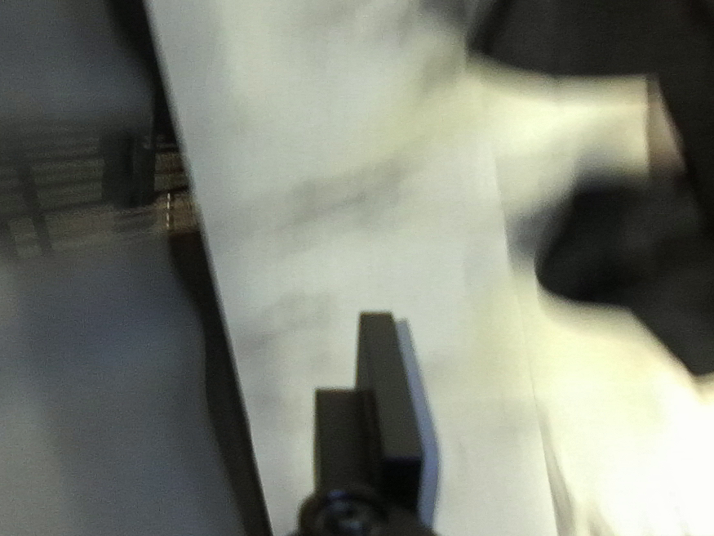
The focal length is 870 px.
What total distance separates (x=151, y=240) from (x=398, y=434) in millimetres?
373

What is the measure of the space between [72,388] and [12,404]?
0.038m

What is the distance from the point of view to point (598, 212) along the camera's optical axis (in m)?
0.398

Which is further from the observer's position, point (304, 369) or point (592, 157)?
point (304, 369)

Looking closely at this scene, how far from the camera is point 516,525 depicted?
1.460 feet

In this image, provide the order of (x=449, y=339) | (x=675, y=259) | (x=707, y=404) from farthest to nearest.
1. (x=449, y=339)
2. (x=707, y=404)
3. (x=675, y=259)

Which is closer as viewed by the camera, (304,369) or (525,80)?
(525,80)

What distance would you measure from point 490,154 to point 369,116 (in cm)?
6.0

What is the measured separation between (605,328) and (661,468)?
71 mm

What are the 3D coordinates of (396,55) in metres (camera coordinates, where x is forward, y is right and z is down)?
(0.425, 0.017, -0.096)

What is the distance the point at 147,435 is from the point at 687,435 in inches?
10.04

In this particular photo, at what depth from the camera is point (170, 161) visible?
470 millimetres

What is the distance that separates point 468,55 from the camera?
41.5cm

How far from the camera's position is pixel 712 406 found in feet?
1.341

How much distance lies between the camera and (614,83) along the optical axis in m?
0.399

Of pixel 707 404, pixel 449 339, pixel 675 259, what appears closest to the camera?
pixel 675 259

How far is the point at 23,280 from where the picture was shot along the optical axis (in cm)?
37.9

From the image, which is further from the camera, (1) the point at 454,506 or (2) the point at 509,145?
(1) the point at 454,506

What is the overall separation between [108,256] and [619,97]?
24.4cm

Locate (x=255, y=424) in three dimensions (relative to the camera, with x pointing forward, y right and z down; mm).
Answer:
(478, -55, 85)

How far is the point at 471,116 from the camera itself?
1.375 feet

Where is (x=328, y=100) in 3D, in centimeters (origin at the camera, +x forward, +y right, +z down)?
(43.8, -1.4, -7.9)

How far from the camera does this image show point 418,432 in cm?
11.6
